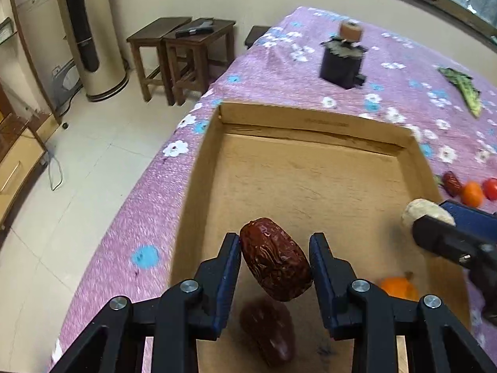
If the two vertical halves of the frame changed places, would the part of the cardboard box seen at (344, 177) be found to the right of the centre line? no
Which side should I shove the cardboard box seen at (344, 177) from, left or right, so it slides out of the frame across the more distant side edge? right
